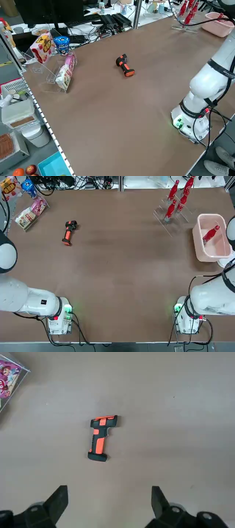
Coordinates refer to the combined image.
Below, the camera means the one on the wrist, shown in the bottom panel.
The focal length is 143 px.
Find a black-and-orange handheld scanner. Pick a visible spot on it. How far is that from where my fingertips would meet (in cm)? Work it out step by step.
Where the fingertips would meet: pixel (110, 488), depth ≈ 15.6 cm
Black-and-orange handheld scanner: pixel (100, 437), depth ≈ 55.7 cm
Forward = object depth - fingertip depth = 55.7 - 15.6 = 40.1 cm
Right of the fingertips ≈ -5.9 cm
Down from the fingertips ≈ -6.8 cm
Straight-line distance = sqrt(forward^2 + right^2 + down^2) = sqrt(40.1^2 + (-5.9)^2 + (-6.8)^2) = 41.1 cm
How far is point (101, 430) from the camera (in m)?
0.55
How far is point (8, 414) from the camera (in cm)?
58.8
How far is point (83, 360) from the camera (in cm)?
54.5
